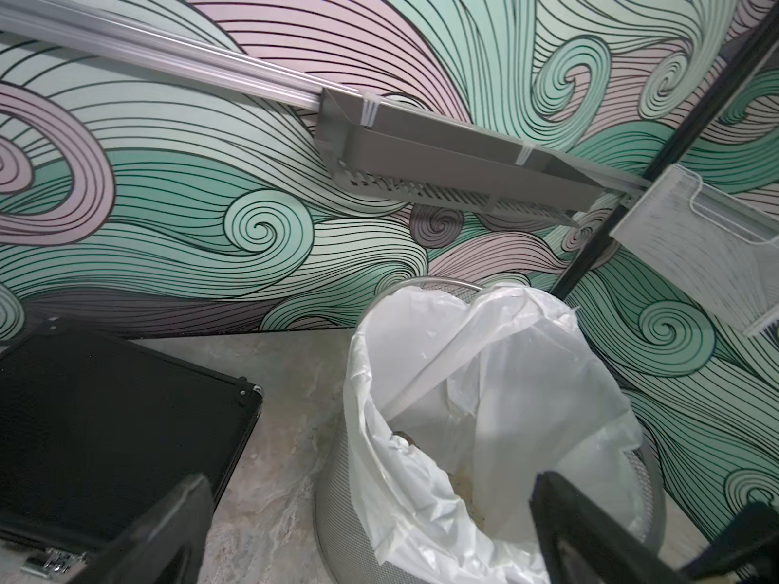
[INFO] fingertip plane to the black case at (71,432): 19.0 centimeters
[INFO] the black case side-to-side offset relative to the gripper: Left: 32.3 centimeters
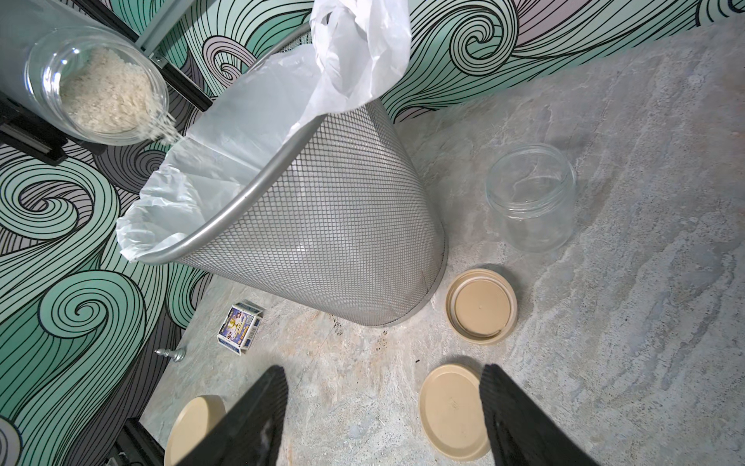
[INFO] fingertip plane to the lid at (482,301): 19.3 centimeters
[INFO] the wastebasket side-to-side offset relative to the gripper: Left: 4.1 centimeters
